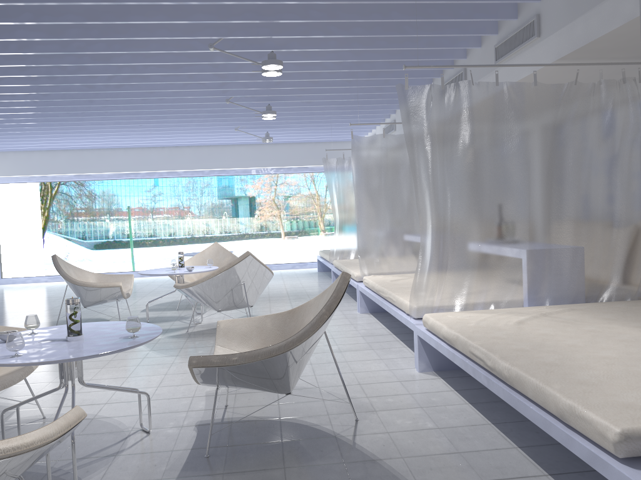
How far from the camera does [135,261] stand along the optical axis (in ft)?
40.0

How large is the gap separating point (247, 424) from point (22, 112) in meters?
5.74

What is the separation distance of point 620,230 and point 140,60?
4.10 metres

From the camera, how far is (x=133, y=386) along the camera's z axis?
3.55 metres

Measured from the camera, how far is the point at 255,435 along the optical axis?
2.66 metres

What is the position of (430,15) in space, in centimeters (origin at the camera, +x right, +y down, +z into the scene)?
(82, -166, 410)

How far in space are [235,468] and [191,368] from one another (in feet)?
1.50

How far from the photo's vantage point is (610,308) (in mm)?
3348

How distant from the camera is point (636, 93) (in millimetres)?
3696

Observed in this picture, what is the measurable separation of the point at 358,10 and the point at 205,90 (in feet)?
9.19

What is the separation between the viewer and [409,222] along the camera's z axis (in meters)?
5.86

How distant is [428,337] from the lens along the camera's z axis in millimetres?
3326

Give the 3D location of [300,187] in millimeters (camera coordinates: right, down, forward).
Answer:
(-458, -1177, 12498)

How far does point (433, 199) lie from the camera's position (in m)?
3.57

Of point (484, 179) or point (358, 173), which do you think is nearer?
point (484, 179)

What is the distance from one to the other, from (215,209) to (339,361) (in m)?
8.88

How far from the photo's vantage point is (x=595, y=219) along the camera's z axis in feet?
12.1

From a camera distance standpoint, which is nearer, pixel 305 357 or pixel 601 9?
pixel 305 357

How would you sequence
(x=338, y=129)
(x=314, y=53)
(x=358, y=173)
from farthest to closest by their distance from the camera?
(x=338, y=129) → (x=358, y=173) → (x=314, y=53)

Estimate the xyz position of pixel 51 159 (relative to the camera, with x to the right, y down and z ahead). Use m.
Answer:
(-4.97, -1.48, 10.23)

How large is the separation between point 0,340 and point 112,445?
28.0 inches

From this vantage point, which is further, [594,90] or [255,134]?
[255,134]

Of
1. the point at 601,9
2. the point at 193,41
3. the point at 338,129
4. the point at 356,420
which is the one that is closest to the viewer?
the point at 356,420
